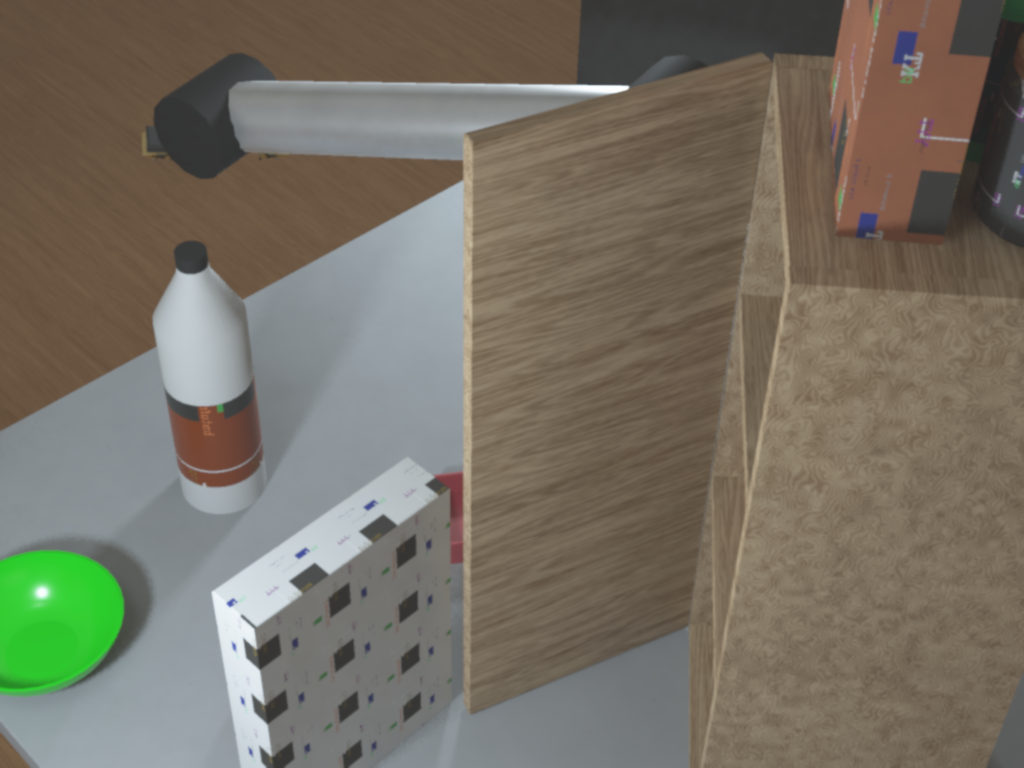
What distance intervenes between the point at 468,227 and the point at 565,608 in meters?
0.470

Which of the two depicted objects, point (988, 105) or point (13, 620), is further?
point (13, 620)

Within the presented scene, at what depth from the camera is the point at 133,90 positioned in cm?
366.7

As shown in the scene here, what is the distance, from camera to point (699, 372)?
1.340 meters

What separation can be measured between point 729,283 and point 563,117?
0.254m

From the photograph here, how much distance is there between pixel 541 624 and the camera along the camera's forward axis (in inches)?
57.86

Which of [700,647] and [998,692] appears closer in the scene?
[998,692]

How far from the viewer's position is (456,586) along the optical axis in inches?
63.91

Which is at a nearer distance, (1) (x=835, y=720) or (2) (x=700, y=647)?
(1) (x=835, y=720)

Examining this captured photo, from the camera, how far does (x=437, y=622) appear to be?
1.424 metres

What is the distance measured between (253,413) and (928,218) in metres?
0.826

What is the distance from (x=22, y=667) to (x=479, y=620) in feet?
1.475

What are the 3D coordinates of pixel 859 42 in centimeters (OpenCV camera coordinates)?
(20.7, -20.3, 97.7)

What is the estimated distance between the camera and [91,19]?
152.68 inches

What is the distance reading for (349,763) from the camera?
56.54 inches

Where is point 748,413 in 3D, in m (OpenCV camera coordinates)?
(0.172, 0.021, 1.191)

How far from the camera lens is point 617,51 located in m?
2.099
